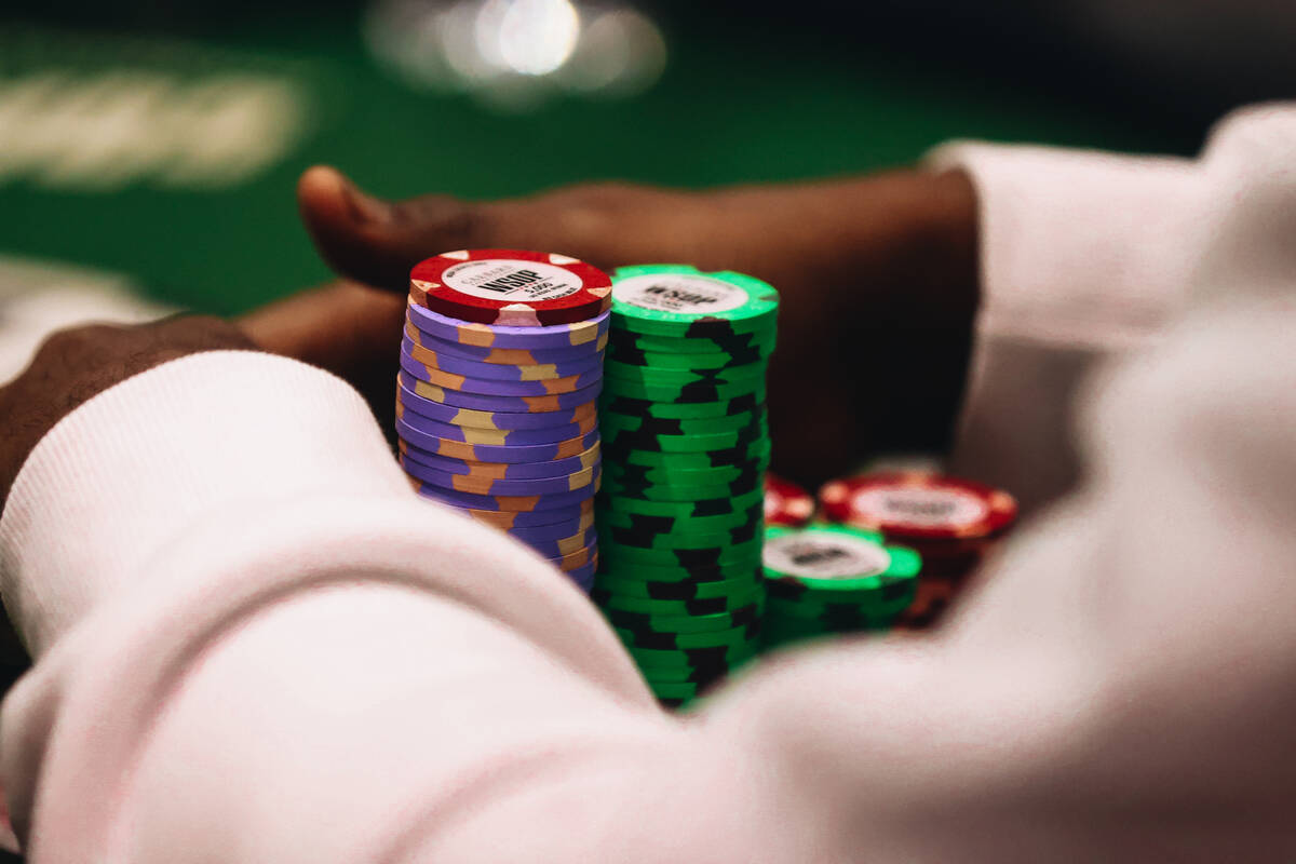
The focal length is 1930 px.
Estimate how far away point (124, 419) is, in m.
0.340
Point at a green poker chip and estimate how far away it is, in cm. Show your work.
Position in the image: (691, 302)
Endpoints: (611, 297), (778, 307)
Size in the image = √((778 − 611)² + (307 − 297)²) = 167 px
True size ≈ 3.7 cm
Depth = focal length × true size / size in the image = 1930 × 3.7 / 167 = 42.8 cm
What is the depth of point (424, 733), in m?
0.269
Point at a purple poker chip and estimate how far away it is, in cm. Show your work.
Position in the image: (494, 401)
Endpoints: (401, 382), (592, 401)
Size in the image = √((592 − 401)² + (401 − 382)²) = 192 px
True size ≈ 3.9 cm
Depth = focal length × true size / size in the image = 1930 × 3.9 / 192 = 39.2 cm
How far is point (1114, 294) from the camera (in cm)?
54.7
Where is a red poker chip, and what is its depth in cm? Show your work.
Position in the image: (511, 287)
Endpoints: (409, 283), (609, 293)
Size in the image = √((609 − 409)² + (293 − 283)²) = 200 px
True size ≈ 4.1 cm
Depth = focal length × true size / size in the image = 1930 × 4.1 / 200 = 39.6 cm
